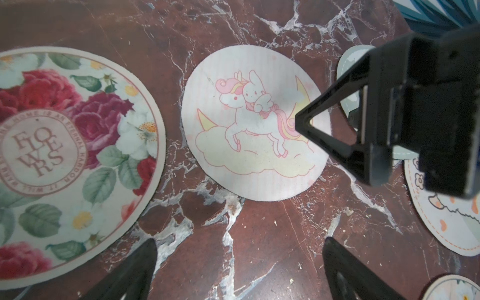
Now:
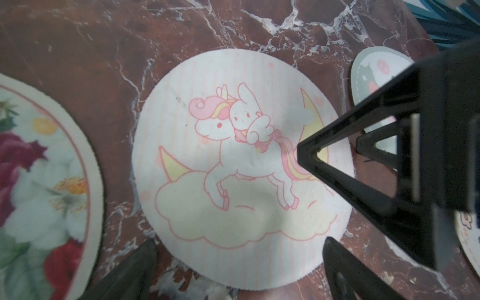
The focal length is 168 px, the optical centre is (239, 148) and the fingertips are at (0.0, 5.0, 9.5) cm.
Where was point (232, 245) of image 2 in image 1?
[242, 173]
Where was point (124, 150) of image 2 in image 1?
[176, 109]
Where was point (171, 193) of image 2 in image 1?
[204, 137]
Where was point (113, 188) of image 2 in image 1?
[170, 131]
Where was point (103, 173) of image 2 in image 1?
[164, 122]
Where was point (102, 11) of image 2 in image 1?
[158, 16]
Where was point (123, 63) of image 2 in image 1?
[173, 53]
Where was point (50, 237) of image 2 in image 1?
[139, 153]
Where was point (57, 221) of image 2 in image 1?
[141, 145]
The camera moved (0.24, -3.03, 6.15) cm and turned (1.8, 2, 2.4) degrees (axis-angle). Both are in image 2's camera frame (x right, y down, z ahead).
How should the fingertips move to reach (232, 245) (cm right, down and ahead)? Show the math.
Same point in image 1: (242, 173)
Lens distortion: small
With the camera's turn undone = (242, 173) rotated by (-1.8, -2, -2.4) degrees = (237, 178)
Parallax in y = 178 − 245 = -67 px
Pixels from centre = 178 − 148 = 30 px
Depth = (focal length × move down − pixels from centre × move ahead) ÷ parallax = (168 × (-3.03) − 30 × 6.15) ÷ (-67) = (-509.04 − 184.5) ÷ (-67) = -693.54 ÷ (-67) = 10.4 cm
Right of the camera ≈ -0.4 cm
Down from the camera ≈ 5.6 cm
Offset = (right, down, depth) − fingertips = (-0.4, 5.6, 10.4) − (0.0, 5.0, 9.5) = (-0.4, 0.6, 0.9) cm
If I closed now, would that point be between the fingertips? yes
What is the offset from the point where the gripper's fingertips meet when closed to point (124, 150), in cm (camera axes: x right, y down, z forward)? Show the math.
Same point in image 1: (176, 109)
Lens distortion: small
With the camera's turn undone = (176, 109) rotated by (-1.8, -2, -2.4) degrees = (168, 117)
Parallax in x = 168 − 124 = 44 px
Pixels from centre = 168 − 239 = -71 px
Depth = (focal length × move right − pixels from centre × move ahead) ÷ parallax = (168 × 0.24 − (-71) × 6.15) ÷ 44 = (40.32 − (-436.65)) ÷ 44 = 476.97 ÷ 44 = 10.8 cm
Right of the camera = (x − centre x) × depth ÷ focal length = (124 − 239) × 10.8 ÷ 168 = -7.4 cm
Down from the camera = (y − centre y) × depth ÷ focal length = (150 − 148) × 10.8 ÷ 168 = 0.1 cm
Offset = (right, down, depth) − fingertips = (-7.4, 0.1, 10.8) − (0.0, 5.0, 9.5) = (-7.4, -4.9, 1.3) cm
If I closed now, would that point be between the fingertips? no
